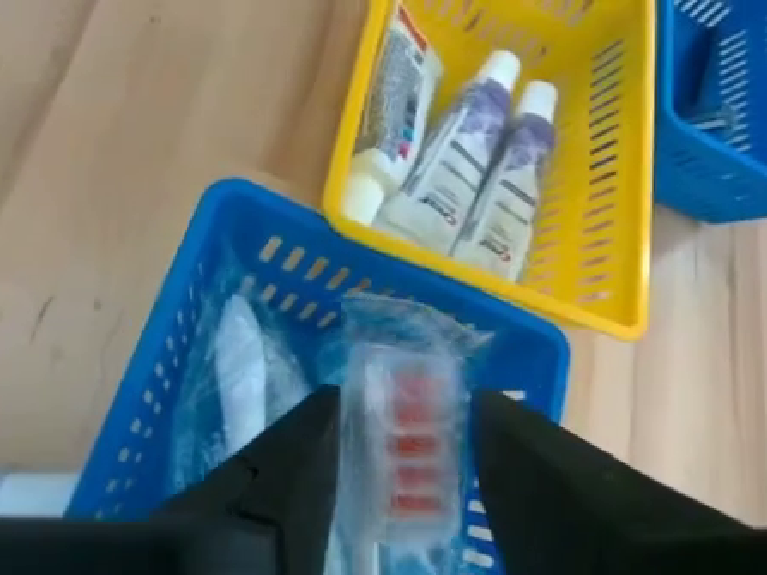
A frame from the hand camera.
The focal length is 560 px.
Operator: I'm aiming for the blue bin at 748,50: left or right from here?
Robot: Going by the photo, right.
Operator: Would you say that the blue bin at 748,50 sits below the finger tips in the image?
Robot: No.
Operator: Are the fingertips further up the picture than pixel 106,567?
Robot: Yes.
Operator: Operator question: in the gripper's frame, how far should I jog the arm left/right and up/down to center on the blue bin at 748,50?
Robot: The gripper should go 20.5 centimetres right and 8.5 centimetres up.
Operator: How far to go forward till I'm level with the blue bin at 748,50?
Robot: About 24.5 centimetres, forward only.
